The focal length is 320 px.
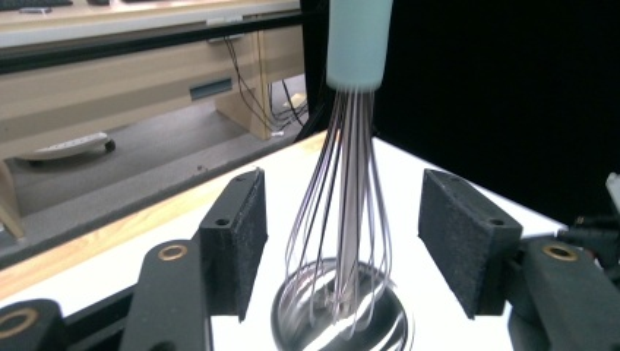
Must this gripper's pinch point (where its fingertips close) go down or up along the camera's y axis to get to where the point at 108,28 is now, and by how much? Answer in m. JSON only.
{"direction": "up", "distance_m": 0.511}

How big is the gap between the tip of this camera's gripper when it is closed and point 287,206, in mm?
365

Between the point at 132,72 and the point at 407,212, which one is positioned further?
the point at 132,72

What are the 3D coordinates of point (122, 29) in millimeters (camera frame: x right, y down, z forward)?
(-658, -510, 1101)

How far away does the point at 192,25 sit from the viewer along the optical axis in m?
1.249

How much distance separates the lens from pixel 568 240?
318 mm

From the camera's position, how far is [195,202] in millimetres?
494

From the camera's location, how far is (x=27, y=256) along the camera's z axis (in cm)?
120.1

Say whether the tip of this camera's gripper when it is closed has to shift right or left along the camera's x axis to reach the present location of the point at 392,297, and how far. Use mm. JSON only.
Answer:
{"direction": "right", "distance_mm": 80}

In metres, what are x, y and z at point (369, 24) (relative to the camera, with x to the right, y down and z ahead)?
(0.026, -0.067, 0.139)

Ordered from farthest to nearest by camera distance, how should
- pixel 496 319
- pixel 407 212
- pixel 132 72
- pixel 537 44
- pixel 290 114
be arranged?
pixel 290 114 → pixel 132 72 → pixel 537 44 → pixel 407 212 → pixel 496 319

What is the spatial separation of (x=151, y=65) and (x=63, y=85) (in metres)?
0.304

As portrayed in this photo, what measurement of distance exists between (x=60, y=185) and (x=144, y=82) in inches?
28.18

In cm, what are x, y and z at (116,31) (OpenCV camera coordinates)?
(-67.5, -50.3, 109.6)

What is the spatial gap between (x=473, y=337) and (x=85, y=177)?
1.785 m

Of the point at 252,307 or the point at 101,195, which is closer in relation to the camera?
the point at 252,307

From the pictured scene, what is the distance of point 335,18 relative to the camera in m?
0.143

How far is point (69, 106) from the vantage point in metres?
1.142

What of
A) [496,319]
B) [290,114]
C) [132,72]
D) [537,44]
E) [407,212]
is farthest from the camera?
[290,114]

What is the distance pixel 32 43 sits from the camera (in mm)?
976

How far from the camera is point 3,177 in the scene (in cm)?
138.4

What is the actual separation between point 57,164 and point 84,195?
37.4 centimetres

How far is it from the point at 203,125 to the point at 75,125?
85.1 centimetres

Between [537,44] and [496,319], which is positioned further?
[537,44]

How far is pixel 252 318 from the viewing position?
335 mm

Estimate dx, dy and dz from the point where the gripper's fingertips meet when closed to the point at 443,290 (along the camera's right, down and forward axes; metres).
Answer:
(0.142, 0.122, 0.245)

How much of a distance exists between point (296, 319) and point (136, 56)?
124.9cm
